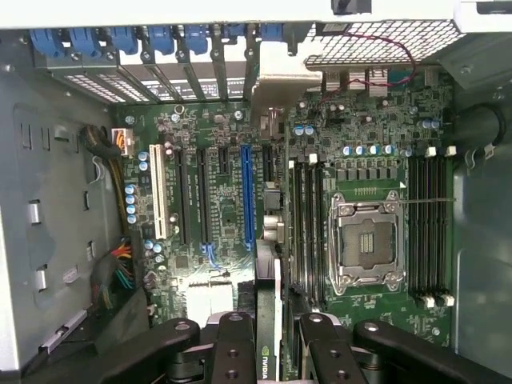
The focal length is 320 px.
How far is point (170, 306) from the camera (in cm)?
30.5
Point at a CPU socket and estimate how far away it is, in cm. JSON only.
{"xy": [365, 230], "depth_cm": 31.0}
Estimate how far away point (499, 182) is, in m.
0.26
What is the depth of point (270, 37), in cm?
17.3
